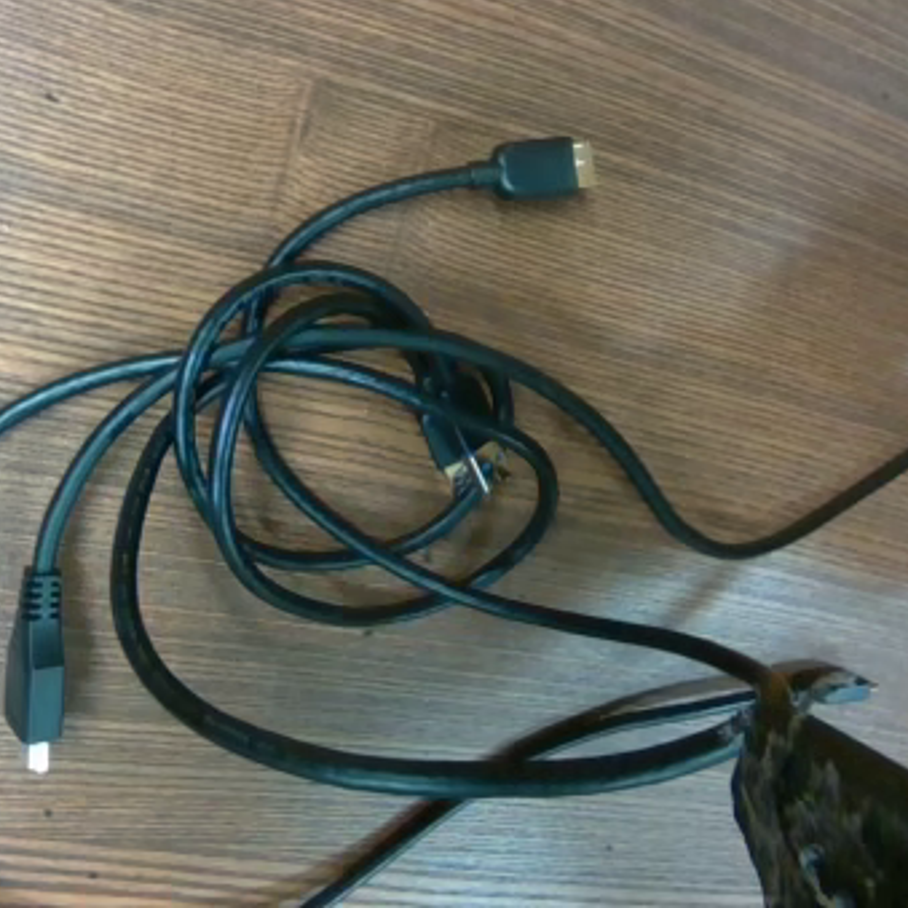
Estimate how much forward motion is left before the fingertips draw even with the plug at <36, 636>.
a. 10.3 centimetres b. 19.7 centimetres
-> a.
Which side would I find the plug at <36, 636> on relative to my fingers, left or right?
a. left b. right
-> a.
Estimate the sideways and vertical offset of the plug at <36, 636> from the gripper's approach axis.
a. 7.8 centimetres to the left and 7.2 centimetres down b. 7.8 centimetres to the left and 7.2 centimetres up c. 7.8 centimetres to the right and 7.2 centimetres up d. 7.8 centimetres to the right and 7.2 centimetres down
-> a.
